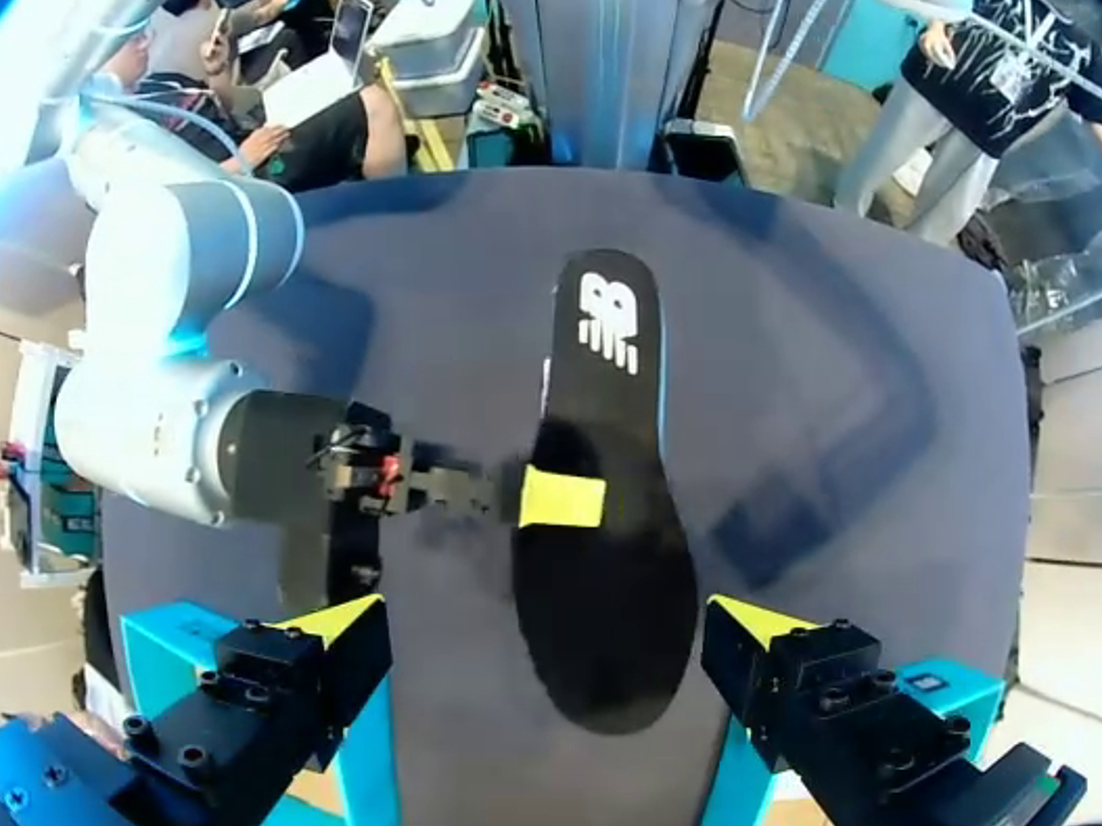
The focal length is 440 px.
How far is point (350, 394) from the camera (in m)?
0.491
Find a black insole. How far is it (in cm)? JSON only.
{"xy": [605, 594], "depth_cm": 19.8}
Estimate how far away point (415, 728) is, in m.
0.435
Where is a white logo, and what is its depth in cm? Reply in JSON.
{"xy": [609, 302], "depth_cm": 22.7}
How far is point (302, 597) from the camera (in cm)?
16.7
